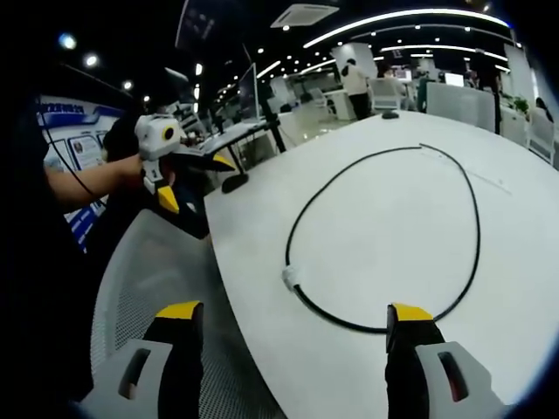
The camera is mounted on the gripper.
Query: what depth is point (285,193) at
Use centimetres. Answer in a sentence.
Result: Measured from the camera, point (285,193) is 45.4 cm away.
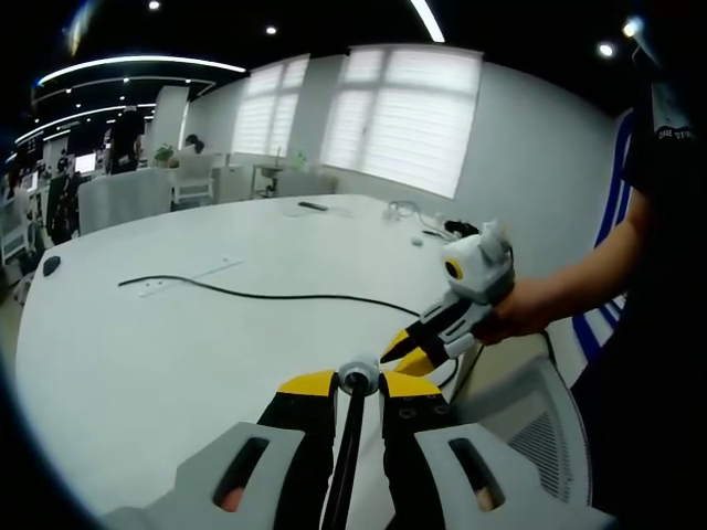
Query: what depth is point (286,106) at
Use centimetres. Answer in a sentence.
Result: Measured from the camera, point (286,106) is 292.9 cm away.
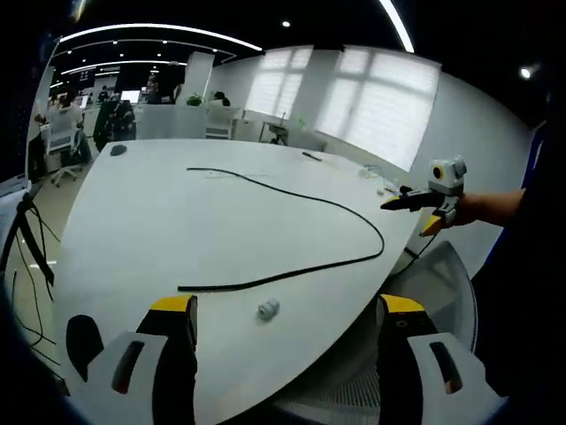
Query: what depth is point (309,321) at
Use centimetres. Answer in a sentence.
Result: Measured from the camera, point (309,321) is 25.4 cm away.
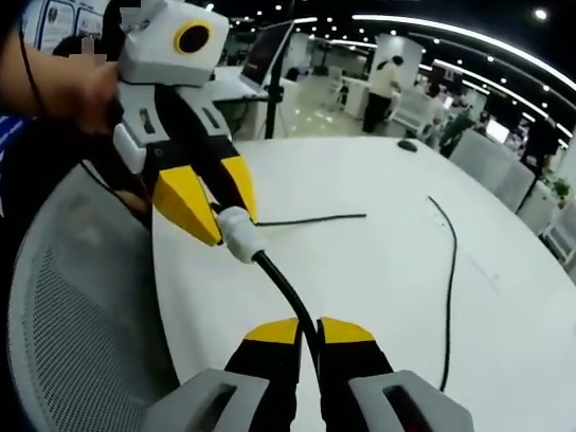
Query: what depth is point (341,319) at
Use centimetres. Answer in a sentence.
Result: Measured from the camera, point (341,319) is 27.2 cm away.
